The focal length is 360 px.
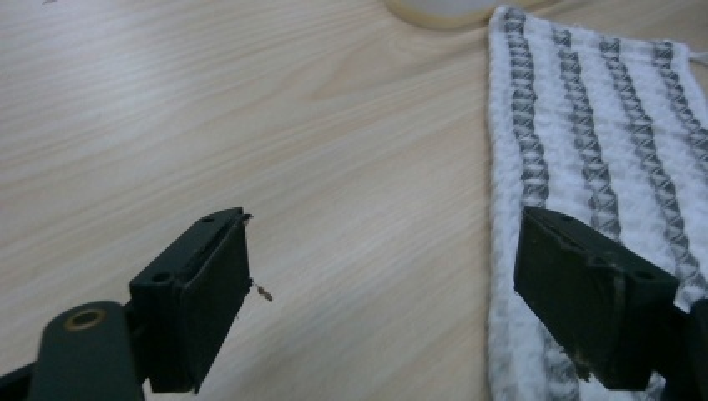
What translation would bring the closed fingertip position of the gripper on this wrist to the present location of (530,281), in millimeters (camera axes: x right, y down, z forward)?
(35, 13, -23)

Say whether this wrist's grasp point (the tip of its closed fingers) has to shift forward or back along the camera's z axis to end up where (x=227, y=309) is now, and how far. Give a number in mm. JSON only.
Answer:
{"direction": "back", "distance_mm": 30}

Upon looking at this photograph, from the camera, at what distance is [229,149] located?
170 millimetres

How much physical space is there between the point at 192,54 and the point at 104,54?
0.046 metres

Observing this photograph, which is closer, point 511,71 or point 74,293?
point 74,293

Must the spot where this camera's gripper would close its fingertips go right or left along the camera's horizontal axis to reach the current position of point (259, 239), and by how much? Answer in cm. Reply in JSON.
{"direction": "left", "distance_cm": 4.7}

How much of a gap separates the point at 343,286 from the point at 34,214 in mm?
123

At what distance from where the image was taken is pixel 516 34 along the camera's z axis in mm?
243

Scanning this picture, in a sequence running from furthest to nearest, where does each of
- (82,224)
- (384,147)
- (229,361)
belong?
(384,147), (82,224), (229,361)

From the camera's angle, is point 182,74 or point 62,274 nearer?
point 62,274

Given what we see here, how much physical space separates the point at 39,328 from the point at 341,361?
100 millimetres

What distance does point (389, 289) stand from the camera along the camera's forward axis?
5.53 inches

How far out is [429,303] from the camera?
14.0cm

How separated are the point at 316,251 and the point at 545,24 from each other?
0.235 m

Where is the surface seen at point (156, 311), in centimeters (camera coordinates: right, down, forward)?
(-3.5, 2.0, 6.4)

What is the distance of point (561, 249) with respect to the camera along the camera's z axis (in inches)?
3.08

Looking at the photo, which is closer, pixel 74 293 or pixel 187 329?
pixel 187 329

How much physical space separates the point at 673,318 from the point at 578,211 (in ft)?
0.381

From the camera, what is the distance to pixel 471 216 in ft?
0.541

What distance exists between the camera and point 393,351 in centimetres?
12.8

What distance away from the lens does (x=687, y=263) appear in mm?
162

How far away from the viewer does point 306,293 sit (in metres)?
0.136

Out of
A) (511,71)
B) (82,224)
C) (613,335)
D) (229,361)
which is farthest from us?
(511,71)

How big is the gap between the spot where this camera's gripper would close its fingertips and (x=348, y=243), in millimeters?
39

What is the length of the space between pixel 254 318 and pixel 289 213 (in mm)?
45

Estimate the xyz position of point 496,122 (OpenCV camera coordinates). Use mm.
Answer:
(80, -43, 202)

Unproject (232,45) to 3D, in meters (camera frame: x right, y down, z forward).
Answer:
(-0.072, -0.092, 0.213)
